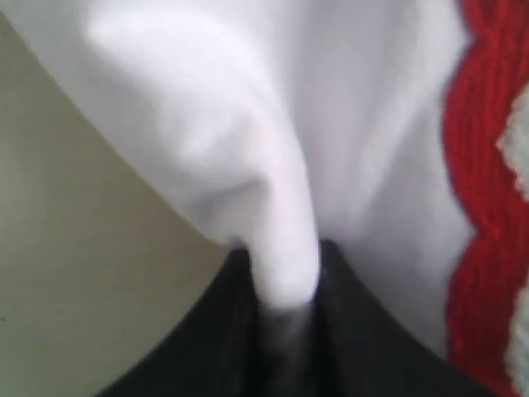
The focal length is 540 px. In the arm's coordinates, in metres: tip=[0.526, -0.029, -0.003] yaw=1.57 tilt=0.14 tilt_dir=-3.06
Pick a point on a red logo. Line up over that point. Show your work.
Red logo: pixel (485, 174)
Where the gripper would land: (284, 282)
Offset right in the image: about 0.041 m
Offset up in the image: about 0.025 m
Image right, in the arm's axes = (cos(yaw), sin(yaw)) = (cos(1.57), sin(1.57)) = (0.001, 1.000)
Image up, in the arm's axes = (-sin(yaw), cos(yaw)) = (-1.000, 0.001)
Move = offset right * image right + offset up * image up = 0.041 * (0.001, 1.000) + 0.025 * (-1.000, 0.001) = (-0.025, 0.041) m
Target = tip + move = (0.526, -0.029) + (-0.025, 0.041) = (0.501, 0.012) m
Length of the move = sqrt((-0.025)^2 + 0.041^2) = 0.048 m
Lined up to begin with (within 0.02 m)? 0.048 >= 0.02, so no
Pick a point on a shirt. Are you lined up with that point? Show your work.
Shirt: pixel (285, 251)
Where the gripper would land: (284, 282)
Offset right in the image: about 0.000 m
Offset up in the image: about 0.014 m
Image right, in the arm's axes = (cos(yaw), sin(yaw)) = (cos(1.57), sin(1.57)) = (0.001, 1.000)
Image up, in the arm's axes = (-sin(yaw), cos(yaw)) = (-1.000, 0.001)
Move = offset right * image right + offset up * image up = 0.000 * (0.001, 1.000) + 0.014 * (-1.000, 0.001) = (-0.014, 0.000) m
Target = tip + move = (0.526, -0.029) + (-0.014, 0.000) = (0.512, -0.029) m
Length of the move = sqrt((-0.014)^2 + 0.000^2) = 0.014 m
Lined up (within 0.02 m)? 0.014 < 0.02, so yes
